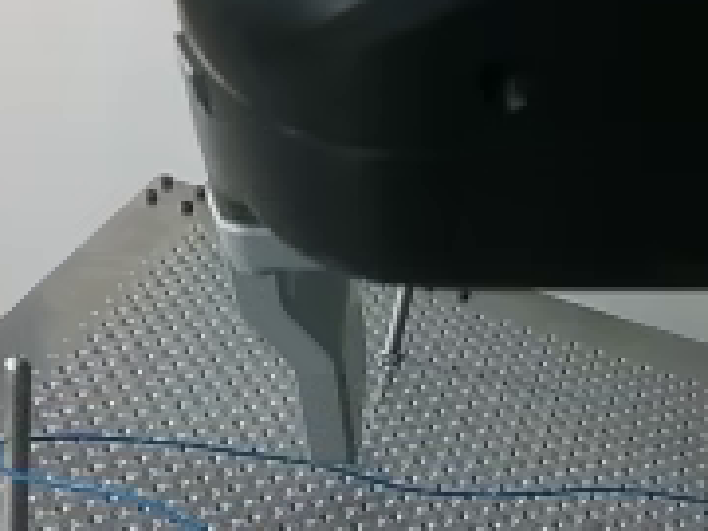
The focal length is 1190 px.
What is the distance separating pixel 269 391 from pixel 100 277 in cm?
17.0

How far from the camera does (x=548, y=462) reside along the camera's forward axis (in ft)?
2.653

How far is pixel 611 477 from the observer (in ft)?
2.644

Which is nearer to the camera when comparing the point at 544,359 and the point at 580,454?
the point at 580,454

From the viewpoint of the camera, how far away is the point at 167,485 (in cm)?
72.8

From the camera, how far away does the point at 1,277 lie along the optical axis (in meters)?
1.747

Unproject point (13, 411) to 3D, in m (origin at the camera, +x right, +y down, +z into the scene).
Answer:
(-0.156, 0.068, 0.567)

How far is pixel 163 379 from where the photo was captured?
0.816m

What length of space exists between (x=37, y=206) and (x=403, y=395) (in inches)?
37.10

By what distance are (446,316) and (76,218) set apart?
0.834 metres

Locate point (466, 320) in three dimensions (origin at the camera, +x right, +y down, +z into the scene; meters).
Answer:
(0.089, 0.043, 0.945)

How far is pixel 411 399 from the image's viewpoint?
0.844 metres

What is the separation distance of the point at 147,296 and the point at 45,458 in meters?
0.194

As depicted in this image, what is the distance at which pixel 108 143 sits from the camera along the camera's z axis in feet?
5.137

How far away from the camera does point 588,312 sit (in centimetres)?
99.1

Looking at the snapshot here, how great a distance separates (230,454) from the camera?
2.495 feet

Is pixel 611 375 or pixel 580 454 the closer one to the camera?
pixel 580 454

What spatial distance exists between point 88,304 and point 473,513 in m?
0.319

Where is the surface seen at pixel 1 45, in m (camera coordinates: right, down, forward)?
(-0.422, -0.263, 1.539)

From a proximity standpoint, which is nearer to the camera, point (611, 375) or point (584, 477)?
point (584, 477)

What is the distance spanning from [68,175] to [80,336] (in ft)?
2.646
